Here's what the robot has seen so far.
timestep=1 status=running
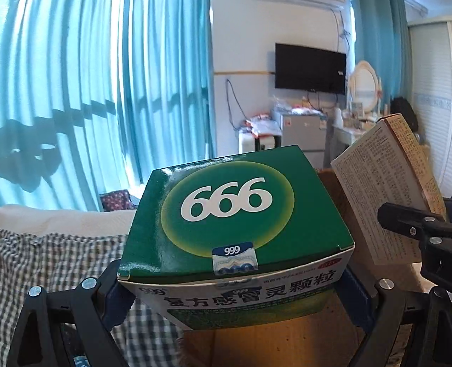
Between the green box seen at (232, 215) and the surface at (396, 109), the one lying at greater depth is the surface at (396, 109).
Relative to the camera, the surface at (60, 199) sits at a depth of 0.99 m.
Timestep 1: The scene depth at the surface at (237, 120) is 1.96 m.
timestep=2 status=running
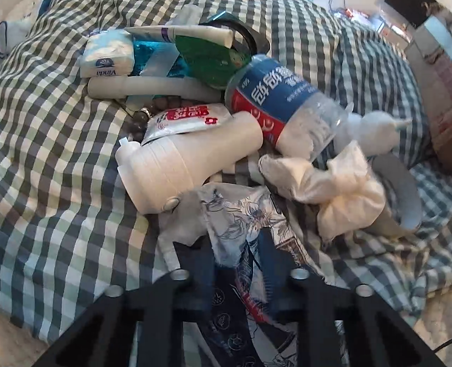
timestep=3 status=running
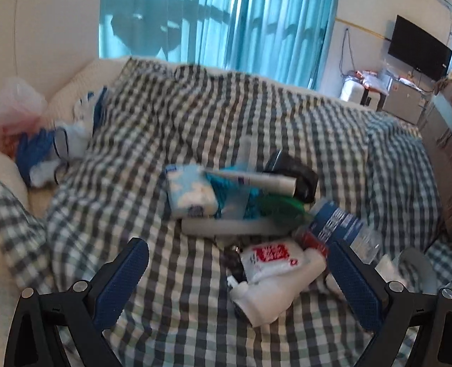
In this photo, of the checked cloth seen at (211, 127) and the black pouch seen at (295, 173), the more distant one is the checked cloth.
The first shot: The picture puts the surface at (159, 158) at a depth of 2.17 m.
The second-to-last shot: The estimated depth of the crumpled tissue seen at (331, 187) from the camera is 0.12 m.
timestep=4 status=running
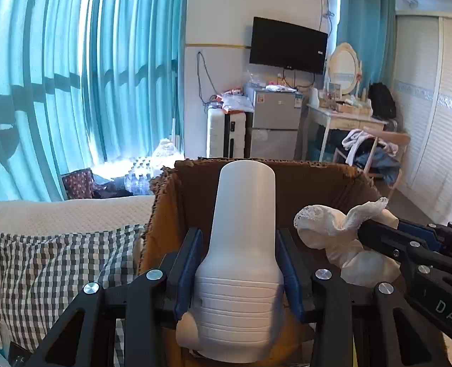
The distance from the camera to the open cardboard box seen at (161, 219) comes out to 0.17 m.
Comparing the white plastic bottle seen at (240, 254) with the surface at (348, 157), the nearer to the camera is the white plastic bottle seen at (240, 254).
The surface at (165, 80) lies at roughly 1.72 m from the camera.
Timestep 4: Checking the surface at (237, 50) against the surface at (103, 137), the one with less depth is the surface at (237, 50).
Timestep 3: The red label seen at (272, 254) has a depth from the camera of 0.21 m.
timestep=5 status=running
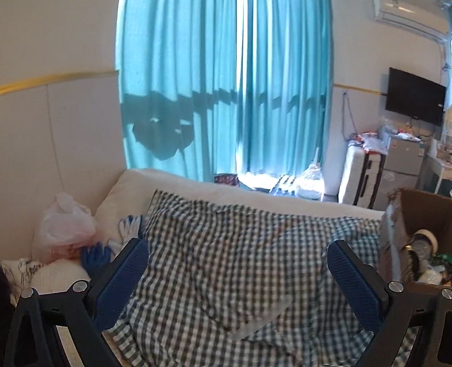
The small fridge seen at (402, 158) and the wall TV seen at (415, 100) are 0.65 m apart.
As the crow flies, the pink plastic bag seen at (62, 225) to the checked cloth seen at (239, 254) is 0.47 m.
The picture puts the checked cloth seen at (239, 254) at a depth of 0.52 m.
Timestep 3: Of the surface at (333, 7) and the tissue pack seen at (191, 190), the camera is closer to the tissue pack seen at (191, 190).
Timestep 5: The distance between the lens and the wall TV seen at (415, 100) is 1.36 m.
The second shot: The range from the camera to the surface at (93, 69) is 0.15 m.
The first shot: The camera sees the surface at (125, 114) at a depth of 1.89 m.
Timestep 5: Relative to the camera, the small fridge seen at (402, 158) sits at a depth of 1.40 m.
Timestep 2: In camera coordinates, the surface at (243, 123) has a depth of 0.15 m.
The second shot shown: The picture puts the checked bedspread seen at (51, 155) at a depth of 0.12 m.
